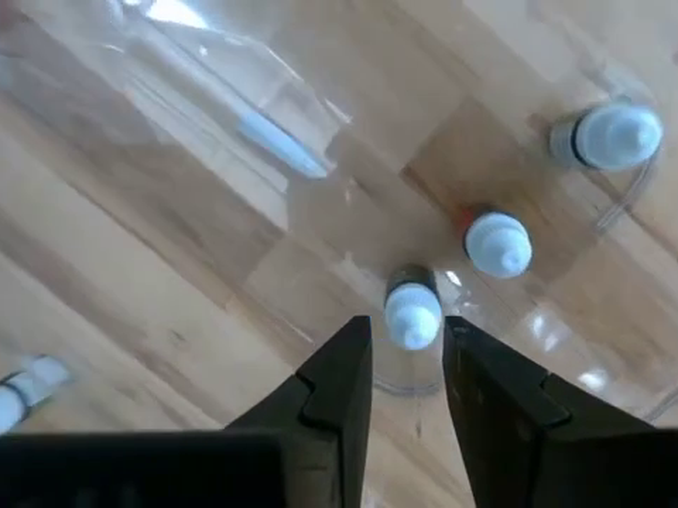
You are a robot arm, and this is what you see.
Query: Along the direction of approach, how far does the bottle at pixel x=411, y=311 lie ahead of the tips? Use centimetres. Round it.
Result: Roughly 3cm ahead of the tips.
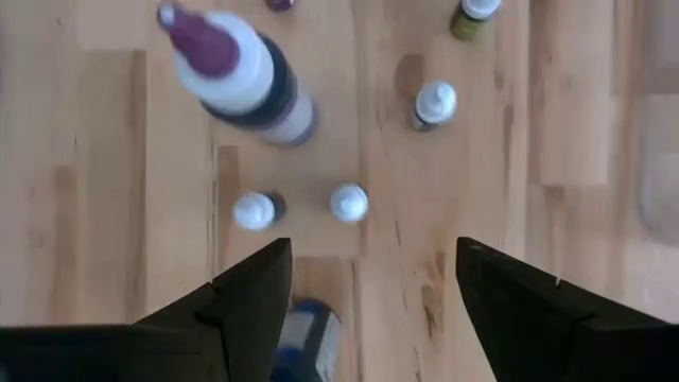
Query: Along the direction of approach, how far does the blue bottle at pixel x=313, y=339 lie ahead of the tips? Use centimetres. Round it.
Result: Roughly 2cm ahead of the tips.
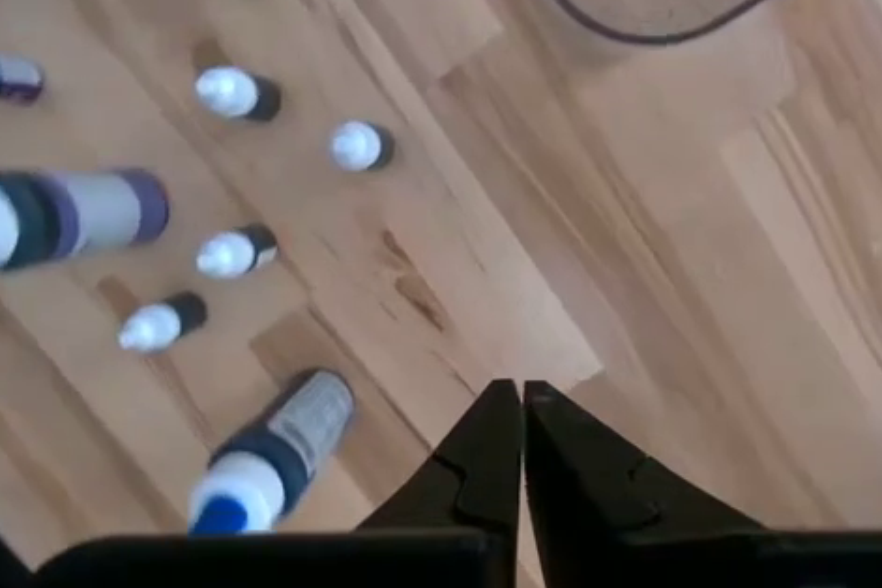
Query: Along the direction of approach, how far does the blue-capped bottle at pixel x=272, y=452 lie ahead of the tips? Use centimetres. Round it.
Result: Roughly 9cm ahead of the tips.
